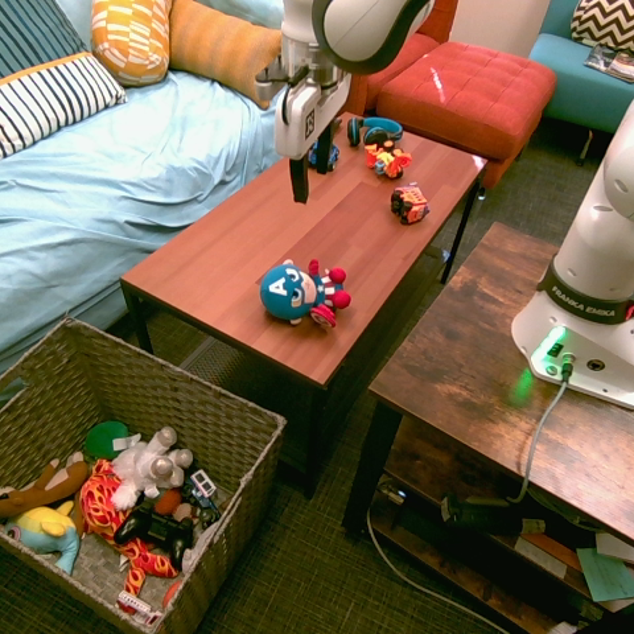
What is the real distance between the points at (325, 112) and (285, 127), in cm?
9.6
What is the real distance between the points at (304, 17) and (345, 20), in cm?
12.5
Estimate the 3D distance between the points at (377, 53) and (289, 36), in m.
0.17
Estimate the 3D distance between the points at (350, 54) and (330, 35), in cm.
2.6
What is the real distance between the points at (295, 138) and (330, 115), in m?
0.12
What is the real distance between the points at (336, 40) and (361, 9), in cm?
3.7
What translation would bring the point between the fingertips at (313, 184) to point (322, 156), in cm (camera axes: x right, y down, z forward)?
1.4, -4.5, 0.6
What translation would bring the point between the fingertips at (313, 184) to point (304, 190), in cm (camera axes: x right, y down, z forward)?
-1.2, 2.2, -5.0
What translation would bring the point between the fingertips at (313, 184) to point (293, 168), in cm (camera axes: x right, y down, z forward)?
-2.6, -0.2, -7.8
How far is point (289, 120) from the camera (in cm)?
62.7
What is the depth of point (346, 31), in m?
0.50
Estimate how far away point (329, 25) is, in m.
0.50
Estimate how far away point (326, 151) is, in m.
0.80
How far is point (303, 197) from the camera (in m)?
0.76
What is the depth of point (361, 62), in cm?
52.2
